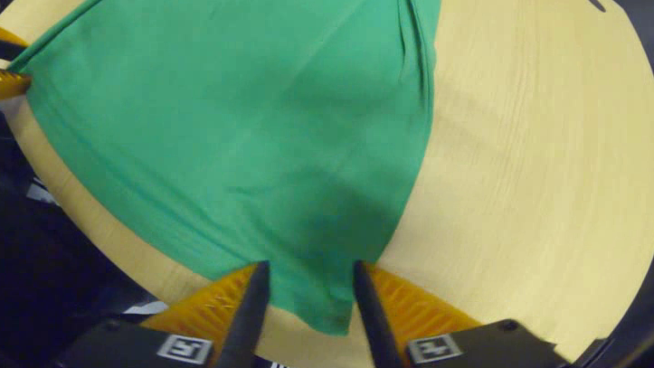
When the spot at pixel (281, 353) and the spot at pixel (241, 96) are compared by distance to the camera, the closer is the spot at pixel (281, 353).
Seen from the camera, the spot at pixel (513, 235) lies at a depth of 0.140 m.
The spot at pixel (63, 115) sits 0.143 m from the camera.
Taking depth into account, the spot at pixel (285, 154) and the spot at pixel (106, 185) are 0.113 m apart.
